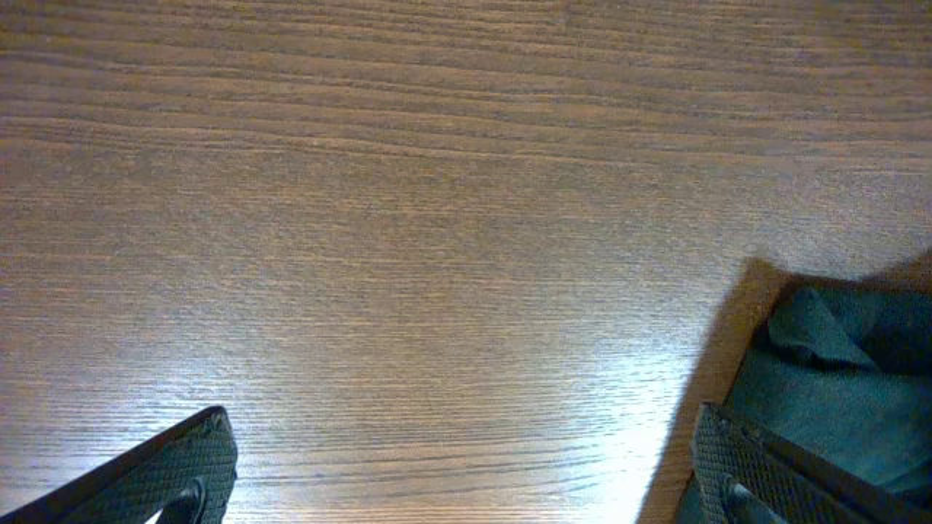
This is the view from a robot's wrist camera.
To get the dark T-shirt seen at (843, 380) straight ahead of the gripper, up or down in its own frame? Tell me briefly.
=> Shift down.
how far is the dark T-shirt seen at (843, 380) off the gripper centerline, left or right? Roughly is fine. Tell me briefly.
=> It's 180 millimeters right.
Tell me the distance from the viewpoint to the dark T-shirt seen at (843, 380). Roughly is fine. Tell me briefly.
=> Maybe 223 millimeters.
